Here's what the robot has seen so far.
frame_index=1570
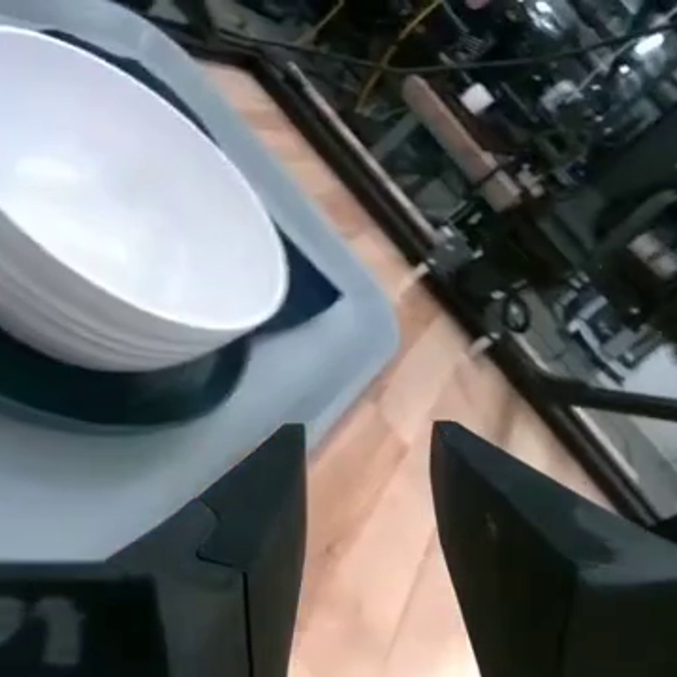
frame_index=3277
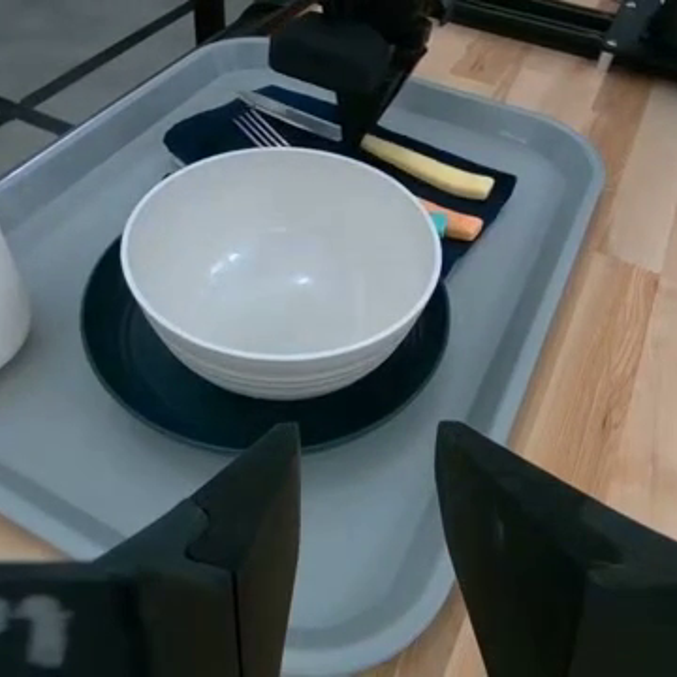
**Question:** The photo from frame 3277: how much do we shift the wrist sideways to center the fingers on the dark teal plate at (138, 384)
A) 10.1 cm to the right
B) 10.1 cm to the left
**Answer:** B)

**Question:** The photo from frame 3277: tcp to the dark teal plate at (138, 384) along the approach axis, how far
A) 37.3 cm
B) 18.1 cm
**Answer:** B)

